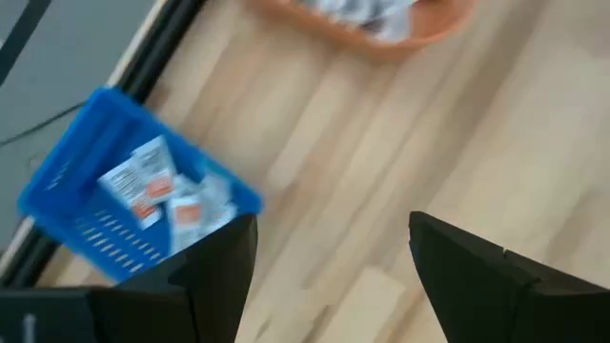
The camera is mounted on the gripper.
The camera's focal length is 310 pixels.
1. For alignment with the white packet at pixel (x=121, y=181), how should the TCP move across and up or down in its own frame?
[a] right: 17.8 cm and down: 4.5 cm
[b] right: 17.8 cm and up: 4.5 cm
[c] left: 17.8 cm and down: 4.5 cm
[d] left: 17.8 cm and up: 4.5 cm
[c]
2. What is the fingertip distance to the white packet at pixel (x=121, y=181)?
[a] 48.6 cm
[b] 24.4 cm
[b]
